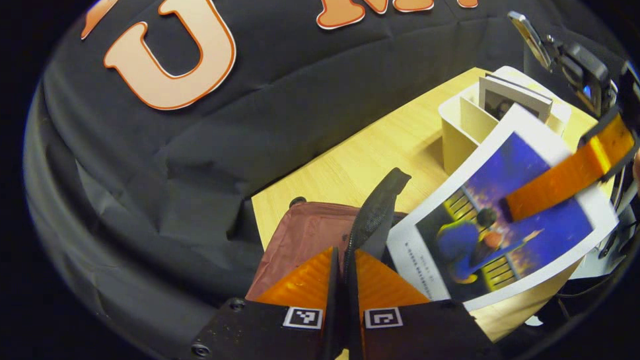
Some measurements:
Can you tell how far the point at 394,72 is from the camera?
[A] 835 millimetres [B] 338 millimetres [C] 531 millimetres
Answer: C
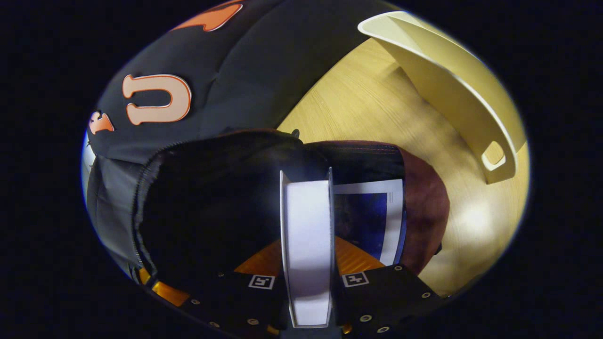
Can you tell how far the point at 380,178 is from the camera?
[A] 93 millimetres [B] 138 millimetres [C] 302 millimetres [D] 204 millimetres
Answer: D
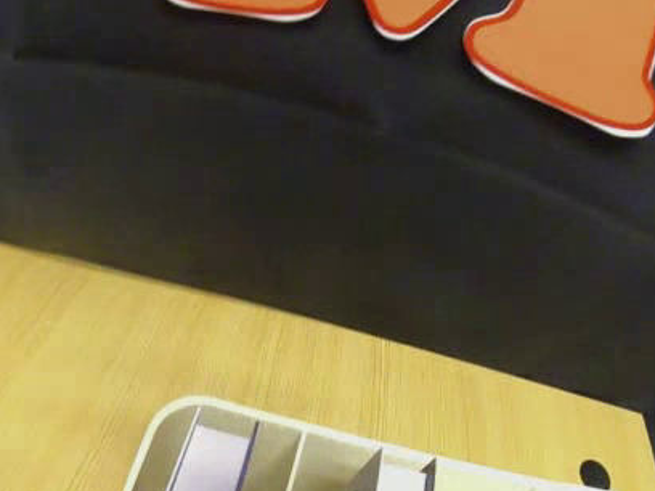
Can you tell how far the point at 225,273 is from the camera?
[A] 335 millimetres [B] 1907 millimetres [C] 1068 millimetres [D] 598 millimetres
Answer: D
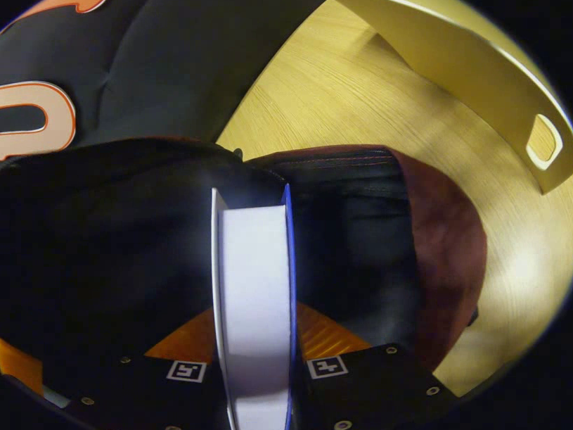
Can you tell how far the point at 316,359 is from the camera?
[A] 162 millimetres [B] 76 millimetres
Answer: B
